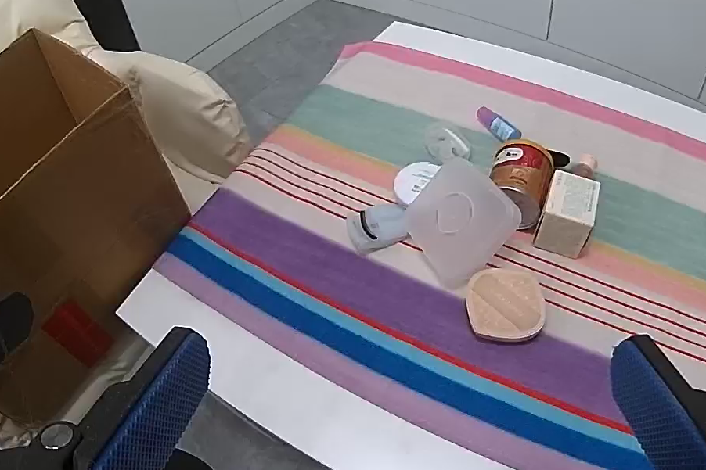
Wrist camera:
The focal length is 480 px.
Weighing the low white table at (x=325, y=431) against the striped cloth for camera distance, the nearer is the low white table.
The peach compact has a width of 6 centimeters.
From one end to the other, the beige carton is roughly 7 centimeters.
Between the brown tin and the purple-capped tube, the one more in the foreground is the brown tin.
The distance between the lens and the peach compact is 37 centimeters.
